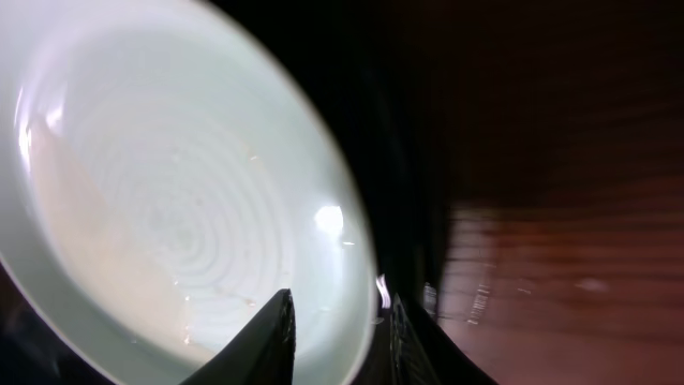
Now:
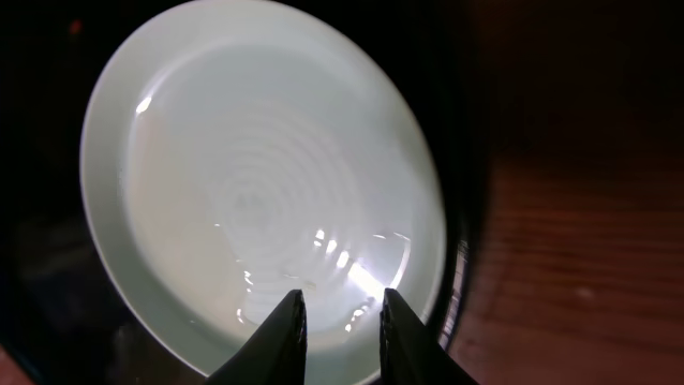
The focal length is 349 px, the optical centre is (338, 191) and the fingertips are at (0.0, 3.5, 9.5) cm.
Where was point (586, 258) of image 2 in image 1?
[589, 245]
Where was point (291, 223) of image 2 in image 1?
[217, 238]
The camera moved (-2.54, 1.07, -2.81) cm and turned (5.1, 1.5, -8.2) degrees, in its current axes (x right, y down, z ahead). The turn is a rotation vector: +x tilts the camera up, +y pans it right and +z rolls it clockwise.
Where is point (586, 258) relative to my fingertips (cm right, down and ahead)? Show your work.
In image 1: (589, 245)
Lens distortion: small
Without the rotation = (589, 245) rotated by (-5.1, -1.5, 8.2) degrees = (568, 311)
Shift in y = 311 - 258 = 53 px
Pixels from centre = 311 - 191 = 120 px
Depth = (focal length × move down - pixels from centre × move ahead) / shift = (349 × 1.07 - 120 × (-2.81)) / 53 = (373.43 - (-337.2)) / 53 = 710.63 / 53 = 13.4 cm
Right of the camera = (x - centre x) × depth / focal length = (586 - 338) × 13.4 / 349 = 9.5 cm
Down from the camera = (y - centre y) × depth / focal length = (258 - 191) × 13.4 / 349 = 2.6 cm
From the fingertips = (right, down, depth) - fingertips = (9.5, 2.6, 13.4) - (0.0, 3.5, 9.5) = (9.5, -0.9, 3.9) cm
Would closing now pinch that exact spot? no
